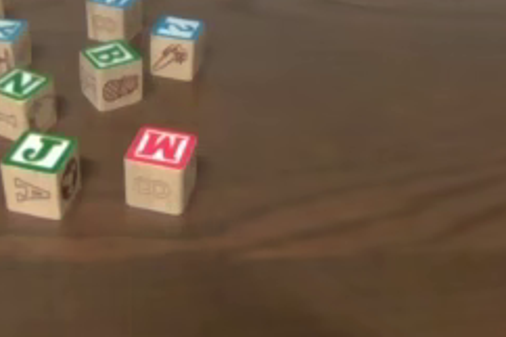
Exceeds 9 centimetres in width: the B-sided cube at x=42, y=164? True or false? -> False
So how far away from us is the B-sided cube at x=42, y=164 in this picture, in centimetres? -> 32.7
